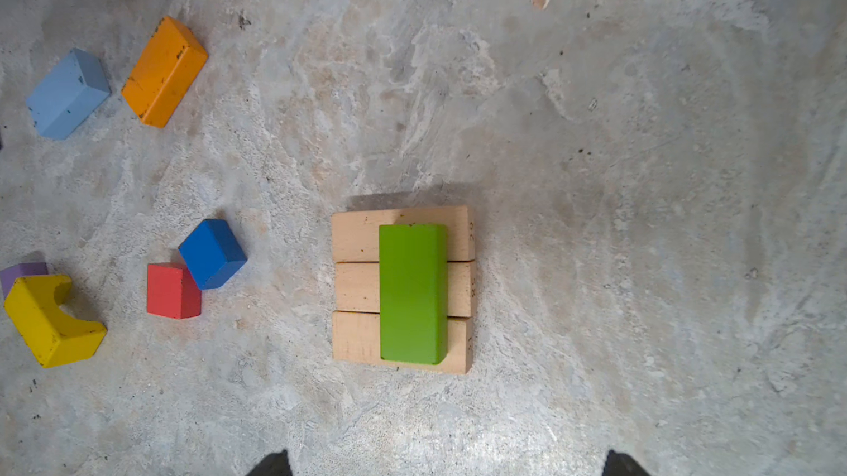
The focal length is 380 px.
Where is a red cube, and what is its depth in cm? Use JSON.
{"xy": [171, 285], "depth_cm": 23.7}
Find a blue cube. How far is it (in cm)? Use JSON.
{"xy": [71, 92], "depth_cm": 25.6}
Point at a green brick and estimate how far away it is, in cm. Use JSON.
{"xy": [414, 269], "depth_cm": 17.2}
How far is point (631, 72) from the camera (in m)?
0.167
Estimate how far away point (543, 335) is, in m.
0.185
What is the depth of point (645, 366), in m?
0.172
